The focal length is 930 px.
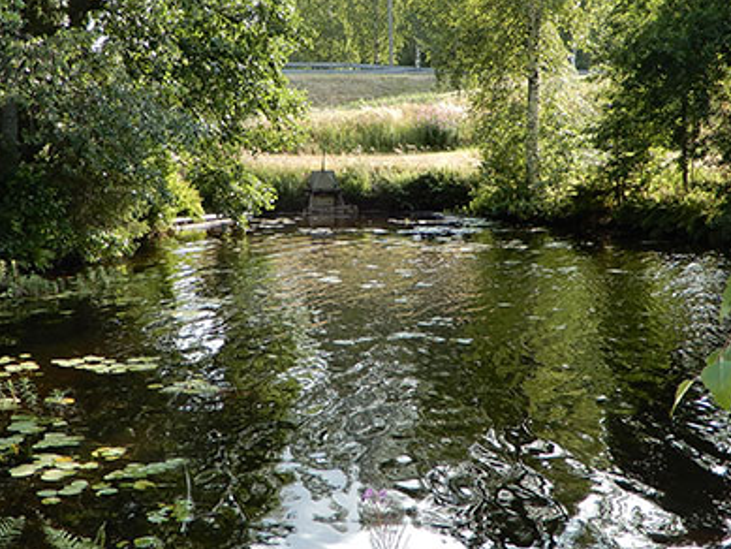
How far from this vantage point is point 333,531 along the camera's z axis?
6433mm

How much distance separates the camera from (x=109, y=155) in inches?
598

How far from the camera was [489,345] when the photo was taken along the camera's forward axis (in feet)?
37.5

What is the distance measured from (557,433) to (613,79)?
14.7 metres

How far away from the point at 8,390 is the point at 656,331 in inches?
307

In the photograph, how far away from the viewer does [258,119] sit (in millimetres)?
20899

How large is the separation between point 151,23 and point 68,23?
1538 mm

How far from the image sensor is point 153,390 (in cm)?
947

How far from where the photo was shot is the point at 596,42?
25.7 metres

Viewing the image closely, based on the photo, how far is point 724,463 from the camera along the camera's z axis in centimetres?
749

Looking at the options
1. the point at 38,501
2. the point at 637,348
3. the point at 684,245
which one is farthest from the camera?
the point at 684,245

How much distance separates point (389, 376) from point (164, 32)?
9.04m

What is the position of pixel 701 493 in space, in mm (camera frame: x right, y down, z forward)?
(2467, 1608, 6904)

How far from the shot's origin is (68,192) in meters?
16.5

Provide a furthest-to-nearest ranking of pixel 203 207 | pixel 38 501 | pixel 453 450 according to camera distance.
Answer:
pixel 203 207
pixel 453 450
pixel 38 501

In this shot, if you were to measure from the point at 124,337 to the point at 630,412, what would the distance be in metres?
6.25

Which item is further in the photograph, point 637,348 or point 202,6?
point 202,6

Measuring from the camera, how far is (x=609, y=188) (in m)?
22.4

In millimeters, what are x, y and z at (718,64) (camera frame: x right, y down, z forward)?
(7143, -4244, 19001)

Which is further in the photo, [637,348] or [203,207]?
[203,207]

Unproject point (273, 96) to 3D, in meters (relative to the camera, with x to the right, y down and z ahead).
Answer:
(-1.79, -3.44, 17.98)

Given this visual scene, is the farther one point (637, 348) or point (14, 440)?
point (637, 348)

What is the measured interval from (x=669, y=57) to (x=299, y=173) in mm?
12408
